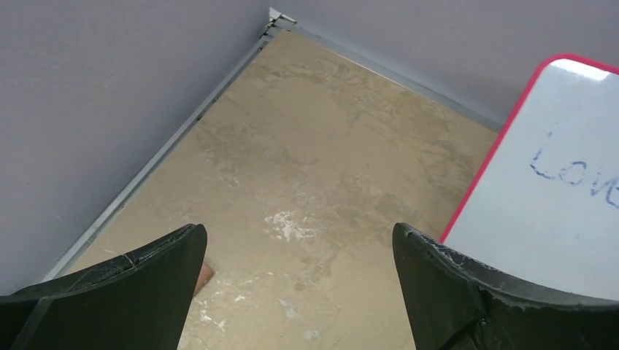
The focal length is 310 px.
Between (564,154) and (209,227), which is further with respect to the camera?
(209,227)

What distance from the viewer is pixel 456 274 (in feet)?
0.279

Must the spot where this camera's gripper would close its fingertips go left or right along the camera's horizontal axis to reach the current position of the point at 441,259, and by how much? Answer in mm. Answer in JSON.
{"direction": "right", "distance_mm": 47}

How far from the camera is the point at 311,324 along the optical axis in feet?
1.363

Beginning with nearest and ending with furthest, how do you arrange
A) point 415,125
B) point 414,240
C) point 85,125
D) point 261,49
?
point 414,240
point 85,125
point 415,125
point 261,49

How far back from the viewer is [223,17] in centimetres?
54.1

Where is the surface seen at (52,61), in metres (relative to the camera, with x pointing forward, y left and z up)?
(0.333, 0.281, 0.125)

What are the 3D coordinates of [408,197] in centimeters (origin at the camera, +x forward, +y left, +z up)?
(50.1, -15.0, -3.1)

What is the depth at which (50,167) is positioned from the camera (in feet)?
1.268

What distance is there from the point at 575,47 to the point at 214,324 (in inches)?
24.11

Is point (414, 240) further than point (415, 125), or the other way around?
point (415, 125)

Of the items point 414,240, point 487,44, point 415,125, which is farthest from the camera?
point 415,125

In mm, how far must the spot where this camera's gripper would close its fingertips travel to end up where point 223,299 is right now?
325

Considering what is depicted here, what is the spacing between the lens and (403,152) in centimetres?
53.3

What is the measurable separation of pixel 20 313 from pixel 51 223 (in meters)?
0.480

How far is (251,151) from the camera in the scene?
1.683 ft

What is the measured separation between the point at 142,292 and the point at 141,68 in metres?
0.441

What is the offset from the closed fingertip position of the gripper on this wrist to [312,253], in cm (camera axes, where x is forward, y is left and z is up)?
(30.5, -0.6, -8.4)

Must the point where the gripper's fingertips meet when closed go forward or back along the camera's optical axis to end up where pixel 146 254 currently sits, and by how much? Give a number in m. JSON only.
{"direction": "back", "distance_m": 0.050}

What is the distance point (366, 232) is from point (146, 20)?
16.68 inches

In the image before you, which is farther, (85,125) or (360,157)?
(360,157)

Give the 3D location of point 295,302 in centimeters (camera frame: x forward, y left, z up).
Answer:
(42.5, 2.6, -17.0)

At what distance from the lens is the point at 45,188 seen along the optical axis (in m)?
0.394

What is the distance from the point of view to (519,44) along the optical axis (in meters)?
0.457

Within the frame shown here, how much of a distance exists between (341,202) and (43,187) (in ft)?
1.300

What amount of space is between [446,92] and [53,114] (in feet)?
1.975

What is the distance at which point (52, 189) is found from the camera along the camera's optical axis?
402 mm
